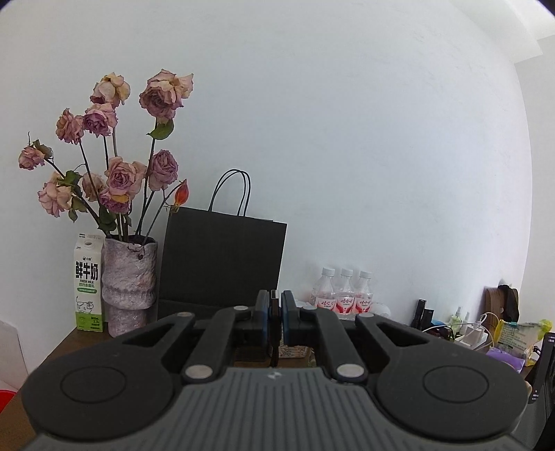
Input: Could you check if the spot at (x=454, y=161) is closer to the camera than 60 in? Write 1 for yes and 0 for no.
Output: 1
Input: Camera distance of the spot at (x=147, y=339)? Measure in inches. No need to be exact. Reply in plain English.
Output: The camera sees the spot at (x=147, y=339) at a depth of 3 in.
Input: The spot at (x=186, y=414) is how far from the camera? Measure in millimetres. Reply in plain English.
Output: The z-distance from the camera to the spot at (x=186, y=414) is 42 mm.
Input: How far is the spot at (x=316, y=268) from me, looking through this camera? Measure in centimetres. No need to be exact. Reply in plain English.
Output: From where the picture was taken, the spot at (x=316, y=268) is about 71 cm away.
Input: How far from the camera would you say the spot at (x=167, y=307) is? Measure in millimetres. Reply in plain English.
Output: The camera sees the spot at (x=167, y=307) at a depth of 511 mm.
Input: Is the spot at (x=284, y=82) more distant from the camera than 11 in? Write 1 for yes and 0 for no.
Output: 1
